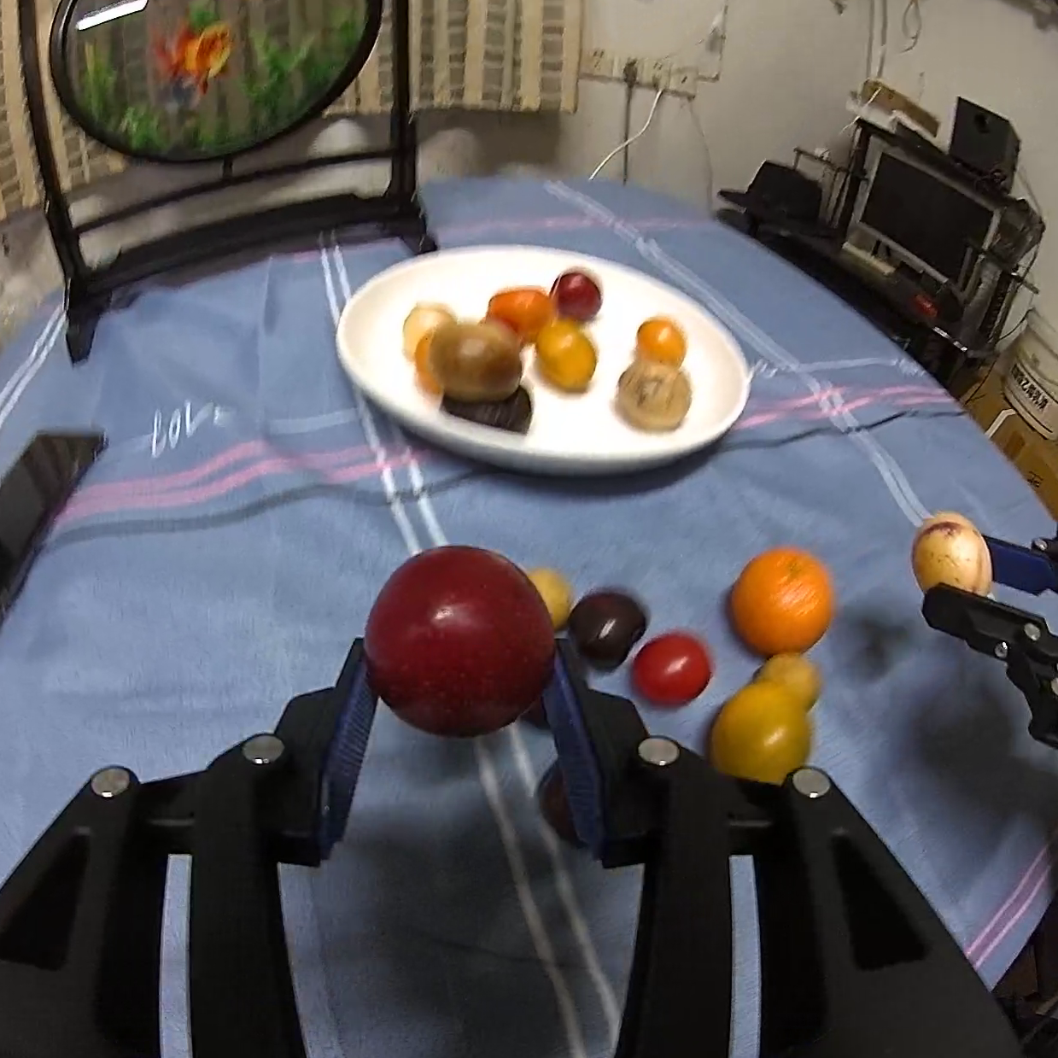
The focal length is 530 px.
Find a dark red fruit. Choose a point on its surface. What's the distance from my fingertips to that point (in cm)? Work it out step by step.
Where the fingertips would meet: pixel (457, 653), depth ≈ 13.1 cm
Dark red fruit: pixel (459, 642), depth ≈ 9.8 cm
Ahead = object depth - fingertip depth = 9.8 - 13.1 = -3.3 cm
Right of the fingertips ≈ 0.1 cm
Down from the fingertips ≈ -1.1 cm
Distance = √(ahead² + right² + down²) = √((-3.3)² + 0.1² + (-1.1)²) = 3.5 cm
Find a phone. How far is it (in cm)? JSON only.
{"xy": [15, 531], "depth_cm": 22.2}
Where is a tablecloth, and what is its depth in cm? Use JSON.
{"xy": [203, 591], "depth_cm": 21.2}
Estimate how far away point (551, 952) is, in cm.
12.3
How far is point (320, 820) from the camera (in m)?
0.065
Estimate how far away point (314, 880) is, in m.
0.138
